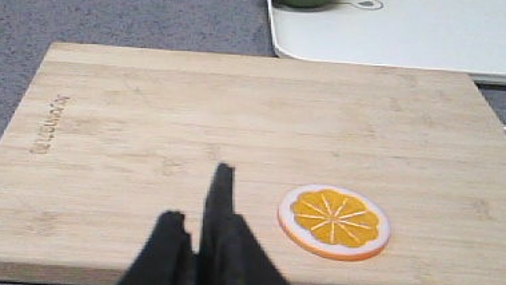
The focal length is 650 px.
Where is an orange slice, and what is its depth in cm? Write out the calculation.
Position in the image: (330, 220)
Opposite edges: (281, 205), (387, 240)
Size in pixels = sqrt((387 - 281)^2 + (240 - 205)^2) = 112 px
Actual size: about 5.7 cm
Depth = focal length * actual size / size in pixels = 650 * 5.7 / 112 = 33.1 cm
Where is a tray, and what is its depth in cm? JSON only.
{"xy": [505, 30], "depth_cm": 63.4}
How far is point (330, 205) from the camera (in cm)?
35.4
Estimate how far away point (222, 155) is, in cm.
39.5
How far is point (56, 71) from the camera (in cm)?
46.9
